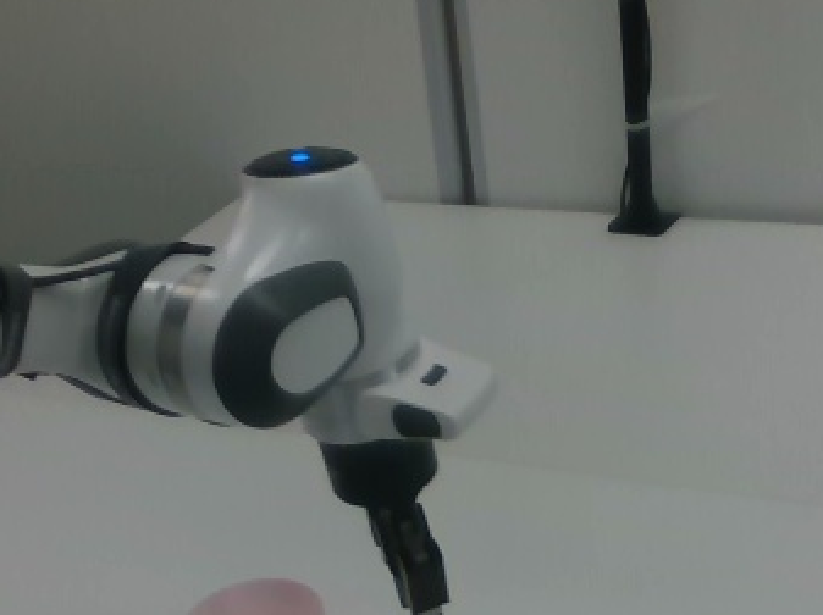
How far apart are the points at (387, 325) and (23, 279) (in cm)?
21.9
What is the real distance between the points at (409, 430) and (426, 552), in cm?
9.1
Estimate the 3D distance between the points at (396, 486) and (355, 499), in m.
0.030
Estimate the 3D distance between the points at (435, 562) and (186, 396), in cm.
21.5
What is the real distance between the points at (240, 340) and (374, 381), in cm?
12.5
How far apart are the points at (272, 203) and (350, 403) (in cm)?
13.9
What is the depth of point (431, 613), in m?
1.037
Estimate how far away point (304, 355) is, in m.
0.843
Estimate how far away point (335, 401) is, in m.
0.927
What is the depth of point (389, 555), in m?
1.012
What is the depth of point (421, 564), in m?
0.972
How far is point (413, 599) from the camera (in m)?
0.996
